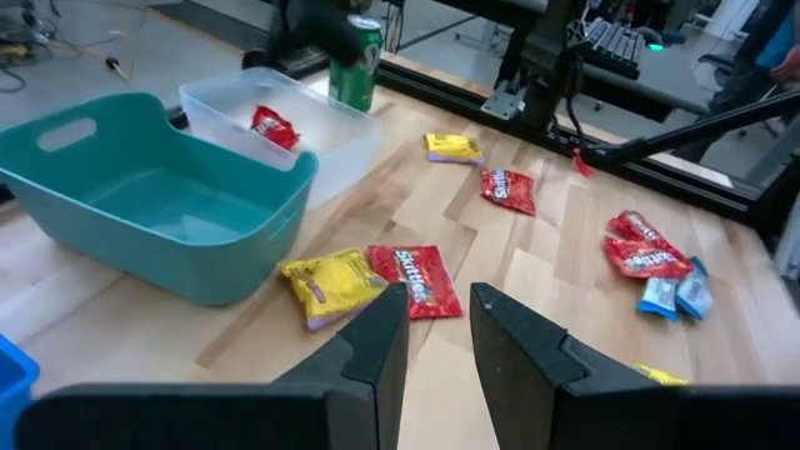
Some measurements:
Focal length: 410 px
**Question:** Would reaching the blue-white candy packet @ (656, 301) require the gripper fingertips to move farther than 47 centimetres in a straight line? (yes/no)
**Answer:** No

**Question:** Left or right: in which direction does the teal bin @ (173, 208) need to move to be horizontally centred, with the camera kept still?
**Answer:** Right

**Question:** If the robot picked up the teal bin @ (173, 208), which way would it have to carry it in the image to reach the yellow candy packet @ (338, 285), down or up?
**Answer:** Down

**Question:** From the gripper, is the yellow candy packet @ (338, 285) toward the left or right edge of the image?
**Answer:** Left

